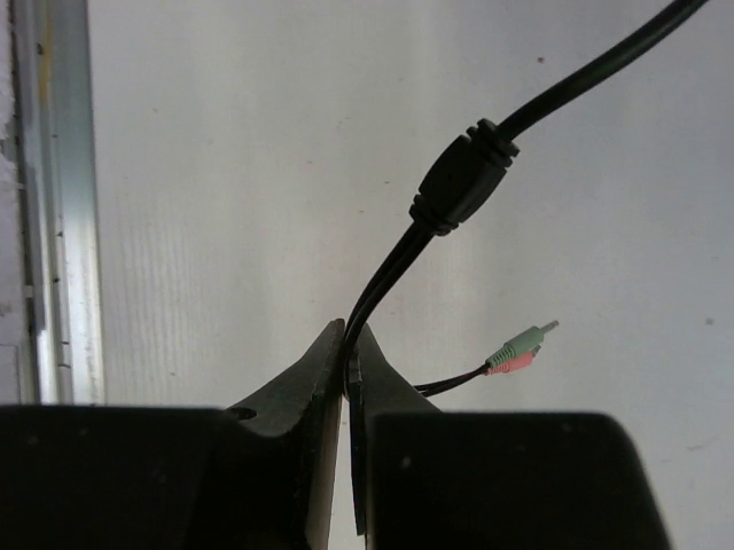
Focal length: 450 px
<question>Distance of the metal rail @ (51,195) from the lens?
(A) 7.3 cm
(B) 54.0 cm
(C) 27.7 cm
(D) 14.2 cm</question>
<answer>C</answer>
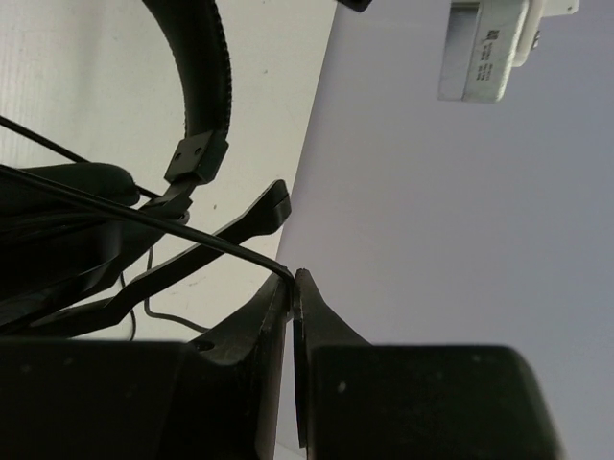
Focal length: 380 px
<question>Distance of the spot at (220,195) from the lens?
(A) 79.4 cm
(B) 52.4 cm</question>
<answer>B</answer>
